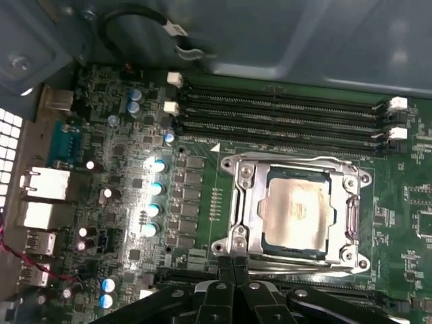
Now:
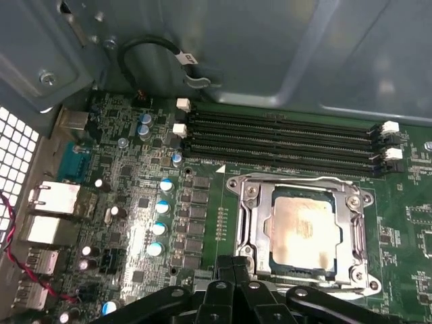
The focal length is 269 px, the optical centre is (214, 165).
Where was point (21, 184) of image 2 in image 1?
[10, 172]
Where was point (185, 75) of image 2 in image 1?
[176, 46]
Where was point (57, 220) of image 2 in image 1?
[50, 206]
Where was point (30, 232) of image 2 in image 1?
[25, 217]
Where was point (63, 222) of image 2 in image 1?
[56, 207]
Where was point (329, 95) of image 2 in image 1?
[333, 68]
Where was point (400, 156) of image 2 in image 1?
[404, 136]
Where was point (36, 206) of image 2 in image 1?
[28, 193]
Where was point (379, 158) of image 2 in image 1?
[382, 137]
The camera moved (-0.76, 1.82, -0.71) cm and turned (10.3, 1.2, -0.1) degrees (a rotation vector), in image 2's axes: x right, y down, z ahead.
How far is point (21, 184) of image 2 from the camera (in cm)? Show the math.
Match in image 1: (10, 172)
Lens distortion: small
With the camera's turn undone = (10, 172) rotated by (-10.3, -1.2, 0.1) degrees = (-4, 221)
Shift in y = 221 − 184 = 37 px
Pixels from centre = 221 − 165 = 56 px
Depth = (focal length × move down − pixels from centre × move ahead) ÷ shift = (269 × 1.82 − 56 × (-0.71)) ÷ 37 = (489.58 − (-39.76)) ÷ 37 = 529.34 ÷ 37 = 14.3 cm
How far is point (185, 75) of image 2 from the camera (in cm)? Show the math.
Match in image 1: (176, 46)
Lens distortion: small
With the camera's turn undone = (176, 46) rotated by (-10.3, -1.2, 0.1) degrees = (173, 100)
Shift in y = 100 − 75 = 25 px
Pixels from centre = 100 − 165 = -65 px
Depth = (focal length × move down − pixels from centre × move ahead) ÷ shift = (269 × 1.82 − (-65) × (-0.71)) ÷ 25 = (489.58 − 46.15) ÷ 25 = 443.43 ÷ 25 = 17.7 cm
